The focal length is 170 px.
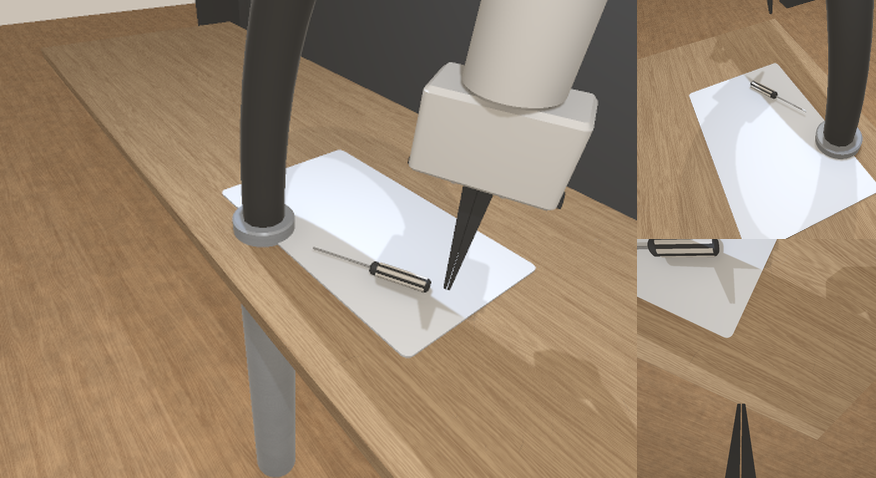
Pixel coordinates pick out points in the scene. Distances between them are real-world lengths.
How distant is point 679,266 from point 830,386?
0.28 meters

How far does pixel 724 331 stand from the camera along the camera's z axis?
0.767ft

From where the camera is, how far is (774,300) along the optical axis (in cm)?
22.4

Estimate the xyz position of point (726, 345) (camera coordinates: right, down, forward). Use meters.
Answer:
(-0.045, -0.019, 0.244)

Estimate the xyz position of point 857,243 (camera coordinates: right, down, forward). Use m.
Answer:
(0.117, -0.134, 0.204)

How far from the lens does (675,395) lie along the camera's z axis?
1.06m

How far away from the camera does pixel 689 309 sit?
0.22 metres

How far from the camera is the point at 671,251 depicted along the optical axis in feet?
0.59

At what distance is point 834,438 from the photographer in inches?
48.55

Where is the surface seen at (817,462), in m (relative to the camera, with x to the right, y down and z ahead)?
(0.469, 0.799, 1.325)

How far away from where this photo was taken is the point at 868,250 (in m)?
0.21

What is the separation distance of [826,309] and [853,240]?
7.9cm

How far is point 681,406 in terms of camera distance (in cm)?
109.4

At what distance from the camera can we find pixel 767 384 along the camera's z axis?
10.69 inches

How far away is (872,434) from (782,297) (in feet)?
4.61

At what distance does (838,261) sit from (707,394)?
101.7 cm
